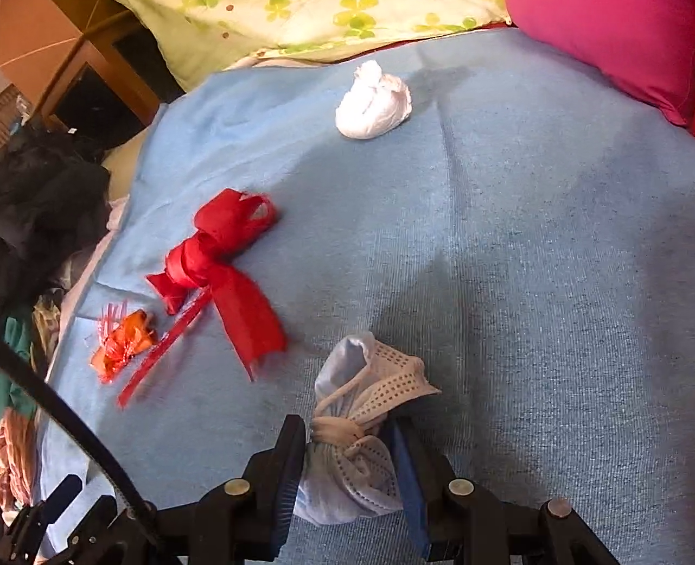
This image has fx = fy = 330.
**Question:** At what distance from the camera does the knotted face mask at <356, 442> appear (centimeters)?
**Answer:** Approx. 9.9 centimetres.

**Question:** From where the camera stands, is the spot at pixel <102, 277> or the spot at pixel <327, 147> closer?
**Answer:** The spot at pixel <327, 147>.

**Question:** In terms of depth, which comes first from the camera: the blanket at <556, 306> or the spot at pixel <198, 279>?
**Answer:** The blanket at <556, 306>.

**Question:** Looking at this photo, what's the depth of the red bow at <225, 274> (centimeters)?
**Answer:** Approx. 20.9 centimetres.

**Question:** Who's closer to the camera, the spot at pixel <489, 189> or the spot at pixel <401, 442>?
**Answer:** The spot at pixel <401, 442>.

